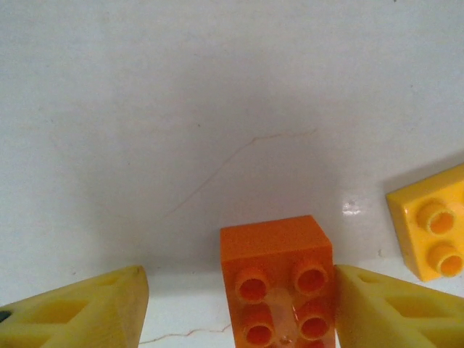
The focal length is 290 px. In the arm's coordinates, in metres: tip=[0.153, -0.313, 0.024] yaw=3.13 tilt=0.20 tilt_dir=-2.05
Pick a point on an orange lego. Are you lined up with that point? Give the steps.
Orange lego: pixel (275, 255)
Going straight down, the gripper lands at: (237, 279)
Gap right in the image ~ 0.010 m
Gap up in the image ~ 0.016 m
Image right, in the arm's axes = (cos(yaw), sin(yaw)) = (cos(3.13), sin(3.13)) = (-1.000, 0.012)
Image up, in the arm's axes = (-sin(yaw), cos(yaw)) = (-0.012, -1.000)
Move = gap right * image right + gap up * image up = 0.010 * (-1.000, 0.012) + 0.016 * (-0.012, -1.000) = (-0.010, -0.016) m
Target = tip + move = (0.153, -0.313) + (-0.010, -0.016) = (0.143, -0.329) m
Length of the move = sqrt((-0.010)**2 + (-0.016)**2) = 0.019 m
Lined up (within 0.02 m)? 0.019 < 0.02, so yes
